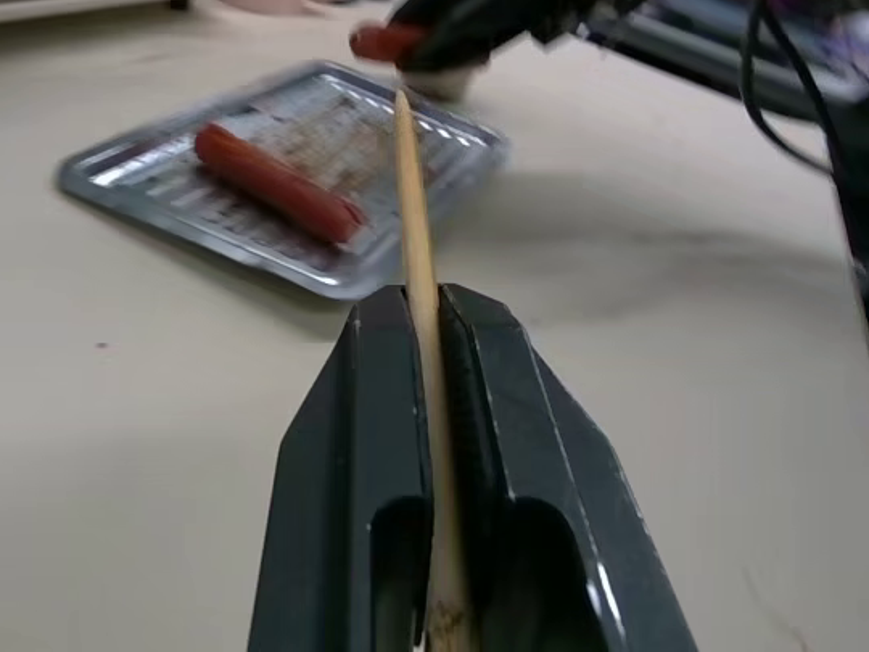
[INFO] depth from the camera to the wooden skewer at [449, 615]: 6.4cm
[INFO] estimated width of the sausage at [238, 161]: 1.8cm
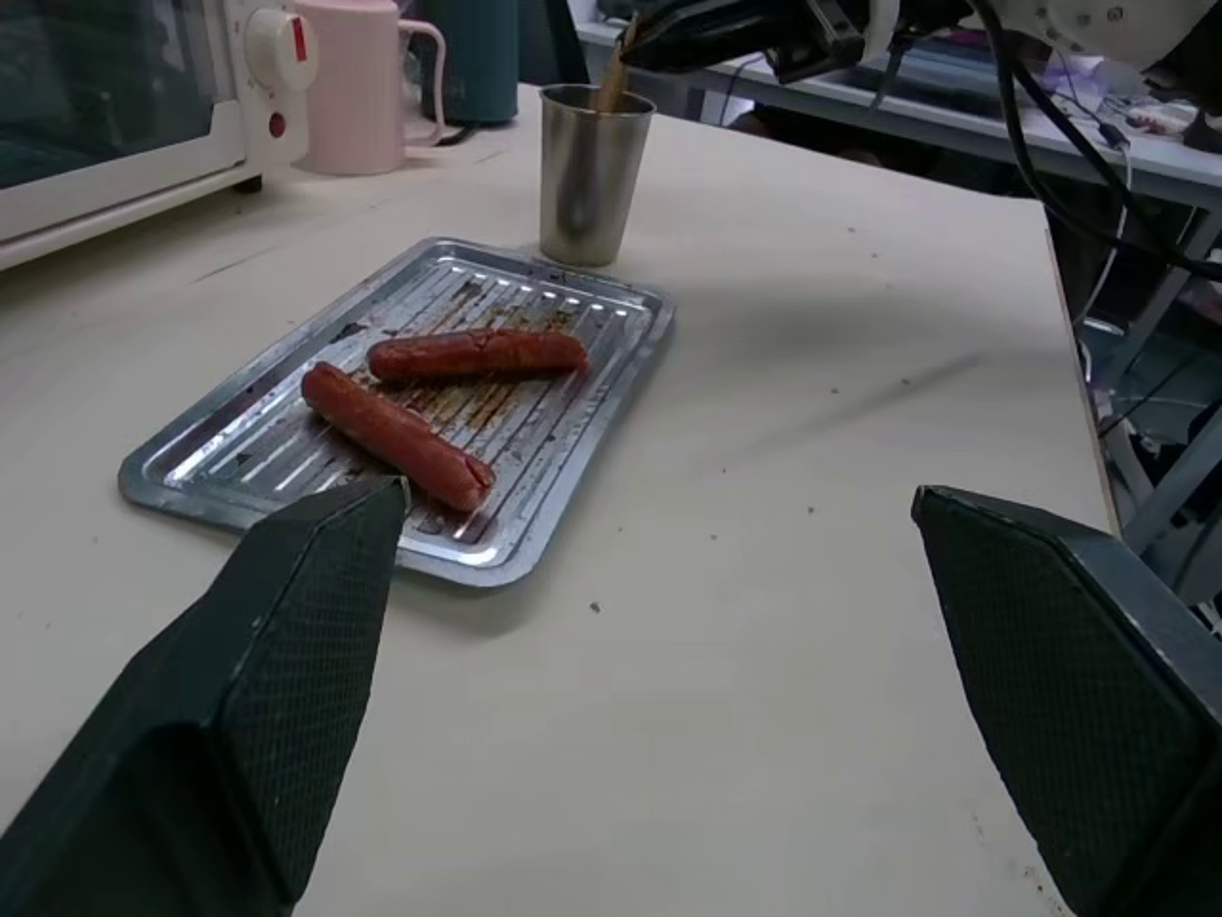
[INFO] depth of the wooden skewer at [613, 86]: 38.8cm
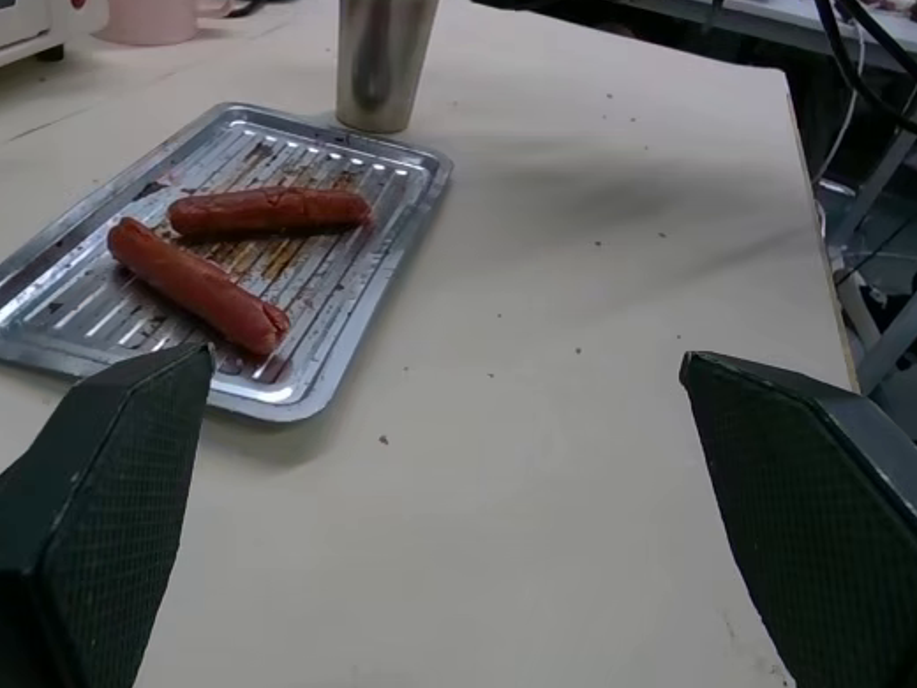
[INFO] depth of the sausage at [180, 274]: 25.2cm
